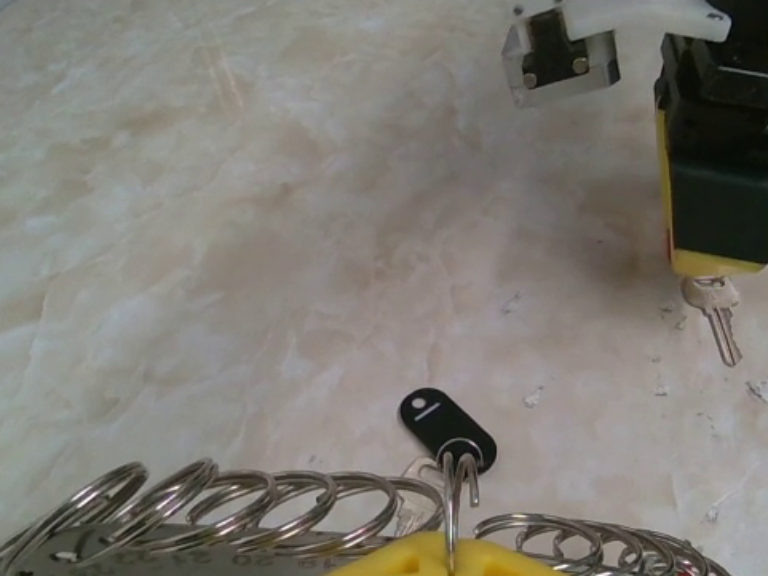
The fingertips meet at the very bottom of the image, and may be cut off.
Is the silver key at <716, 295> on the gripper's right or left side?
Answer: Right
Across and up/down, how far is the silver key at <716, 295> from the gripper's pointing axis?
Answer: 4.8in to the right / 1.4in down
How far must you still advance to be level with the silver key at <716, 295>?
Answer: 7.9in
